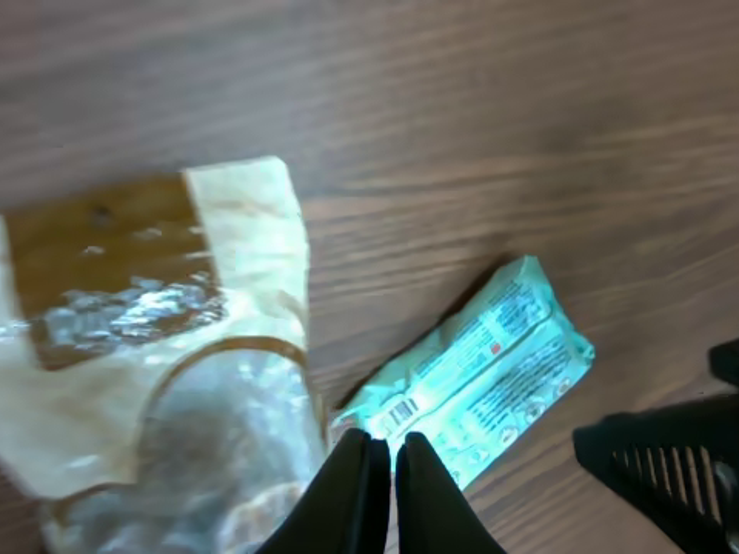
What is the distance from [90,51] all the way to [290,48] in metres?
0.079

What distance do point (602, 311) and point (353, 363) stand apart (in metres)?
0.153

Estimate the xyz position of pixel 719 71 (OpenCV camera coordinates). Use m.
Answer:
(0.217, -0.127, 0.301)

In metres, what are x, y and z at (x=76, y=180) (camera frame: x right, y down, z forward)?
(-0.117, -0.038, 0.201)

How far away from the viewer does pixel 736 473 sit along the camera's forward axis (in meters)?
0.121

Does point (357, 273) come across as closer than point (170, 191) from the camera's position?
No

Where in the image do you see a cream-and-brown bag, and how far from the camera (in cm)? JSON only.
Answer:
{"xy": [123, 310], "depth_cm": 19.2}

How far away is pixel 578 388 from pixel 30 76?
0.305 meters

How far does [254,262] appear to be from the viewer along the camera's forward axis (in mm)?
212

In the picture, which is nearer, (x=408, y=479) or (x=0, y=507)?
(x=408, y=479)

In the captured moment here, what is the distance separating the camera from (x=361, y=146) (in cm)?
23.6

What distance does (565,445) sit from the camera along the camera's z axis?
29.0cm

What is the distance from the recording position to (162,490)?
0.196 meters

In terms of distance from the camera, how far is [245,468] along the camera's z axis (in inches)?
8.23

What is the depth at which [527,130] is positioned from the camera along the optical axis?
26.3 cm

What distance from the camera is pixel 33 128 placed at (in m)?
0.195

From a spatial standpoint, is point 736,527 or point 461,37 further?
point 461,37

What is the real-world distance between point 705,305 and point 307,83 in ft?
0.926
